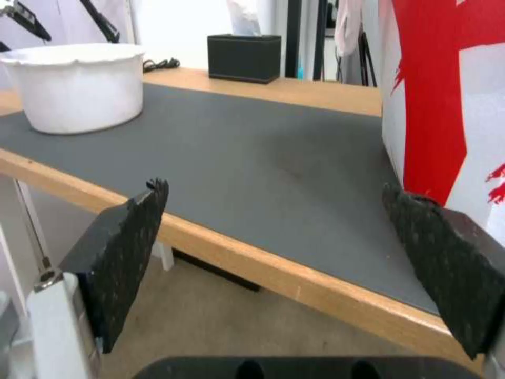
Work out how far the black tissue box is from the camera's viewpoint.
(A) 75.6 cm (B) 44.6 cm
A
What's the biggest dimension of the black tissue box?
(A) 22.3 cm (B) 46.3 cm
A
